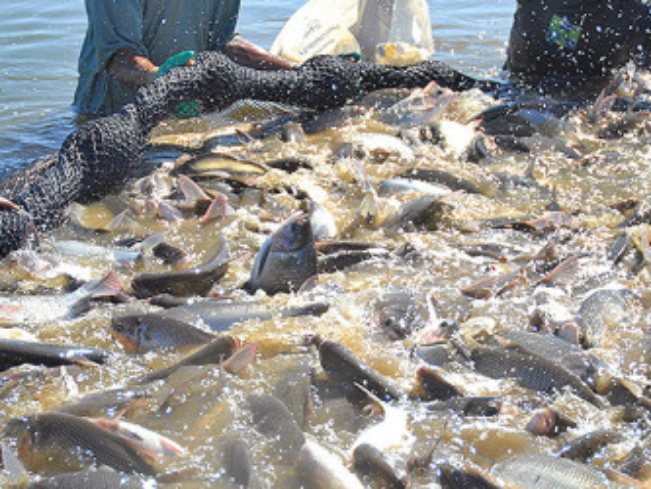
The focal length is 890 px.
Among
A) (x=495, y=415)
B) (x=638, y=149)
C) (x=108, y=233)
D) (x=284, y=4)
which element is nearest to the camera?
(x=495, y=415)

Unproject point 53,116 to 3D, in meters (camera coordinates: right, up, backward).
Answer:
(-2.36, 1.11, -7.96)

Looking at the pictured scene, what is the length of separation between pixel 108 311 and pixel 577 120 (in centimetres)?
406

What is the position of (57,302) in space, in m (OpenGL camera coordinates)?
(-1.25, -0.27, -4.24)

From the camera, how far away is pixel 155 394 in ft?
11.6

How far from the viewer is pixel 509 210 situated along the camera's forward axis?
5370 mm

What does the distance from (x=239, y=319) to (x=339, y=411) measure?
0.82 m

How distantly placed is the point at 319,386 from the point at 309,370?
91mm

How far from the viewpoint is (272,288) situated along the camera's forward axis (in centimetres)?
435

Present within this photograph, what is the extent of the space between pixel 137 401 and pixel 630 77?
19.0 ft

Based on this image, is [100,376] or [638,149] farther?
[638,149]

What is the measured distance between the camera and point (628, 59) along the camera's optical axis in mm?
7680

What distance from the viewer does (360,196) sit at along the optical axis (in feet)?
18.3

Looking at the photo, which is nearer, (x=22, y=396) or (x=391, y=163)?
(x=22, y=396)

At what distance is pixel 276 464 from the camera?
10.3 ft

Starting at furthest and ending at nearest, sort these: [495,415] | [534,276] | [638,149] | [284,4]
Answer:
[284,4] > [638,149] > [534,276] > [495,415]

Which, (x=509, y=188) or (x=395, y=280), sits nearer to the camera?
(x=395, y=280)

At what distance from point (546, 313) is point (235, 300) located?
57.2 inches

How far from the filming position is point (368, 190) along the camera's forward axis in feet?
17.6

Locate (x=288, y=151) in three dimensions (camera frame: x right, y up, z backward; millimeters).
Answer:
(-258, 651, -6323)

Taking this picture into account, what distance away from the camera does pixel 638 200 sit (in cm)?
529

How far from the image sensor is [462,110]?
7032mm

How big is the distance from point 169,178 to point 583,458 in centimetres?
361
